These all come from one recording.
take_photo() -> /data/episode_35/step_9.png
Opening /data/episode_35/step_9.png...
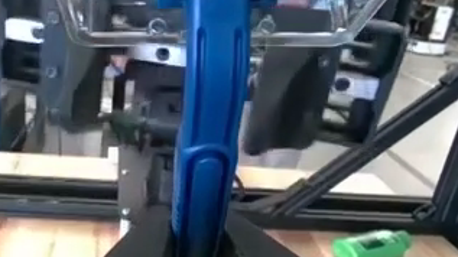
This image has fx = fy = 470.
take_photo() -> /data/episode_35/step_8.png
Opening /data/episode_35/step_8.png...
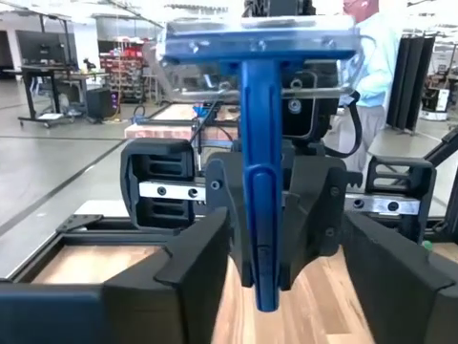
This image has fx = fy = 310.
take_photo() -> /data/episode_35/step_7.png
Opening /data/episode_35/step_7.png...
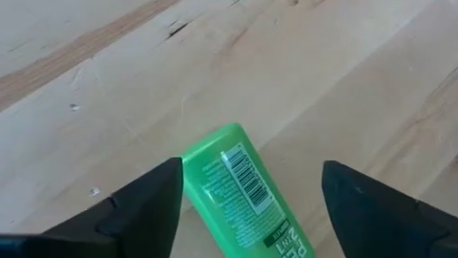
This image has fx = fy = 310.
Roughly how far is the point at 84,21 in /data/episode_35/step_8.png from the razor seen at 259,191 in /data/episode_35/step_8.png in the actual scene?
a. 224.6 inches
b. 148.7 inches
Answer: a
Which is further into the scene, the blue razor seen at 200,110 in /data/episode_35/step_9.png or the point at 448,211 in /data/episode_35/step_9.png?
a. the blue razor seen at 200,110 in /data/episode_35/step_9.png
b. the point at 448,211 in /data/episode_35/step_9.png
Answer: b
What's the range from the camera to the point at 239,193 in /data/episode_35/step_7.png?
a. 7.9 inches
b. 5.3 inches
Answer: b
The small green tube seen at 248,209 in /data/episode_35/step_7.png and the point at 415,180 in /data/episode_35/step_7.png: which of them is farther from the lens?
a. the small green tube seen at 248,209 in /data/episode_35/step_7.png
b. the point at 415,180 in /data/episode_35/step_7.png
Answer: b
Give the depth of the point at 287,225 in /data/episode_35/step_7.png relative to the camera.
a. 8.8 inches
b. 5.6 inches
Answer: b
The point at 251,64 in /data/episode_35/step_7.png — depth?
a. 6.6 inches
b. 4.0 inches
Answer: a
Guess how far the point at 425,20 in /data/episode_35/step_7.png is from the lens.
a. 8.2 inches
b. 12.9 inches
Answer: a
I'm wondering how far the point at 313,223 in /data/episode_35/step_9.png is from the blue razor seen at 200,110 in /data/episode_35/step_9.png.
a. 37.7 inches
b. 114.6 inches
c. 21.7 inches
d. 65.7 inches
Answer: c
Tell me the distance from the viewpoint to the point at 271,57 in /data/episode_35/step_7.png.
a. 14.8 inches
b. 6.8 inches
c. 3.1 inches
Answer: b
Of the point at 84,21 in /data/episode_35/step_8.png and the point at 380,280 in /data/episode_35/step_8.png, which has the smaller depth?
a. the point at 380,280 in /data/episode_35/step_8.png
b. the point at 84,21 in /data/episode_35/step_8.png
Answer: a
